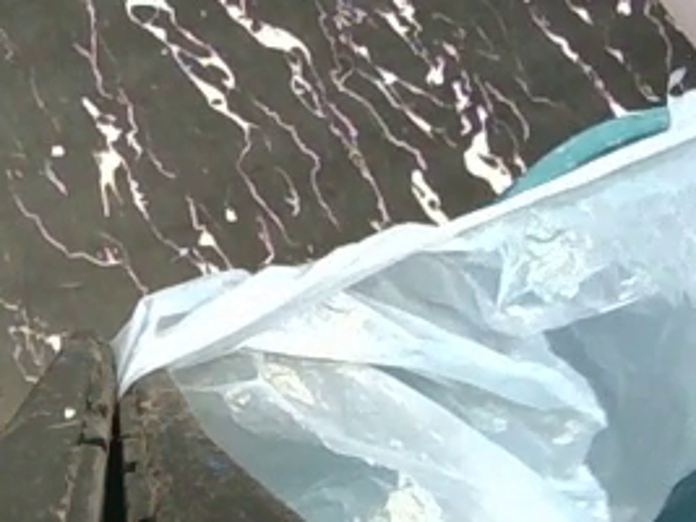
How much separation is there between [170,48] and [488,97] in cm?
20.4

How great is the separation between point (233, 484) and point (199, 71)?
50.8 cm

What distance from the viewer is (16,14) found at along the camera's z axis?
54.1 cm

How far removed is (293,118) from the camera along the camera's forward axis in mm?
602

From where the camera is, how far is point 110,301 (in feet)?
1.639

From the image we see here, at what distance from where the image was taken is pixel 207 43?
0.596 meters

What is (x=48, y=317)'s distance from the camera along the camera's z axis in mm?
479

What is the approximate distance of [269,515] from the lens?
89 mm

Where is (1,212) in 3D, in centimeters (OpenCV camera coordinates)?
(-15.6, -2.2, 48.9)

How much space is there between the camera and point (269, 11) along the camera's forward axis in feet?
2.070

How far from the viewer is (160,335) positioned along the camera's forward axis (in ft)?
0.461

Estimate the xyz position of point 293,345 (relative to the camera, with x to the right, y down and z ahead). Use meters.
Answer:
(-0.008, 0.011, 0.153)

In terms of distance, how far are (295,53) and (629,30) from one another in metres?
0.272

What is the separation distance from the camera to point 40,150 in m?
0.514

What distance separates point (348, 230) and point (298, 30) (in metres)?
0.125

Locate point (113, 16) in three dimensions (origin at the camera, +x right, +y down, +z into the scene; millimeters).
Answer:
(-122, -126, 571)
